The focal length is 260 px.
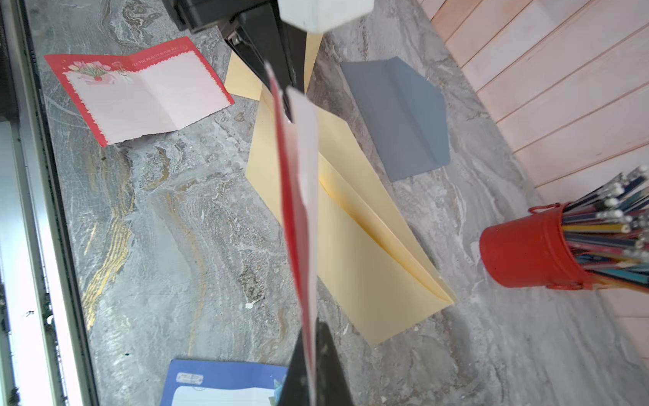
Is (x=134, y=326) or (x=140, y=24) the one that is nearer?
(x=134, y=326)

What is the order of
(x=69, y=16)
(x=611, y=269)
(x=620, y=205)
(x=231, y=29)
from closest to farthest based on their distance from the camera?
(x=231, y=29), (x=620, y=205), (x=611, y=269), (x=69, y=16)

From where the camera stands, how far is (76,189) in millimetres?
269

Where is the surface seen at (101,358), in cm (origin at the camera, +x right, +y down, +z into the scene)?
(-20.7, 13.4, 23.8)

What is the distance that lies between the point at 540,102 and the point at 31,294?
2.548 ft

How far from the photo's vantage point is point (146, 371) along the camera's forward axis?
246 mm

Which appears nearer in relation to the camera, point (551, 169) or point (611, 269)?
point (611, 269)

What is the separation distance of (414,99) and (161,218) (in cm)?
45.3

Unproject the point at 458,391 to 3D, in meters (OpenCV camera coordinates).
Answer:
(0.170, 0.223, 0.342)

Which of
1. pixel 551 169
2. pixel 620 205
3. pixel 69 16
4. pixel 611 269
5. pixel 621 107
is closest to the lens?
pixel 620 205

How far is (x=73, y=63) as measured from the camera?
0.938 feet

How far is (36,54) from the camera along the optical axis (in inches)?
11.64

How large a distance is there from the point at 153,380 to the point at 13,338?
12.2cm

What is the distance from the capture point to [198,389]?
25.3cm

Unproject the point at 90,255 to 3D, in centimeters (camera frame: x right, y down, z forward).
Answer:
(-23.9, 5.0, 25.7)

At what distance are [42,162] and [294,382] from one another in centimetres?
36.7

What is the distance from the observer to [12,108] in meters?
0.267

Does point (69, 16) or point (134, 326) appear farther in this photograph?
point (69, 16)

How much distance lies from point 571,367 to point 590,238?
0.239 meters

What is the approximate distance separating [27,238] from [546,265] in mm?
590

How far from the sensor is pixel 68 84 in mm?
270

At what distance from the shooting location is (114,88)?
298 mm

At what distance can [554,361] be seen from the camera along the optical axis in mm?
405
